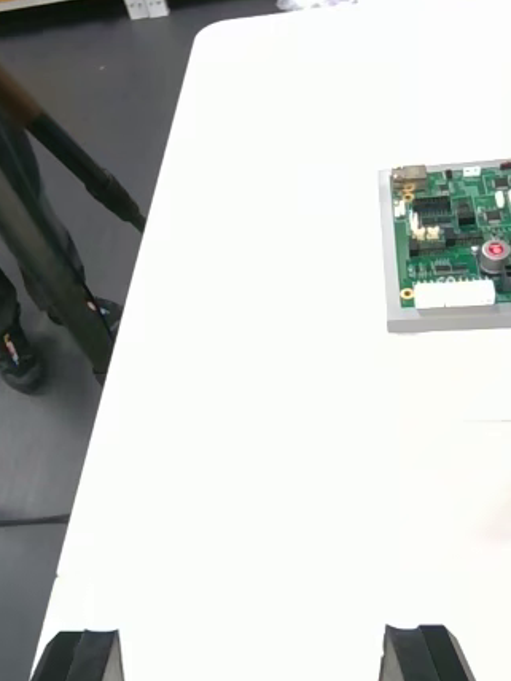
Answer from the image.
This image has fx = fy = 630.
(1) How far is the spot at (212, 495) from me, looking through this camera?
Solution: ~21.2 inches
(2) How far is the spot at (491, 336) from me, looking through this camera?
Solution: ~23.4 inches
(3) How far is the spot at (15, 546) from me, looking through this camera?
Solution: ~51.9 inches
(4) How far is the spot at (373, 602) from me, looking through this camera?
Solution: ~18.2 inches
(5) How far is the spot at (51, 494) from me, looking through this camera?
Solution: ~54.4 inches
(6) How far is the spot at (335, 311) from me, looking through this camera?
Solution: ~25.4 inches
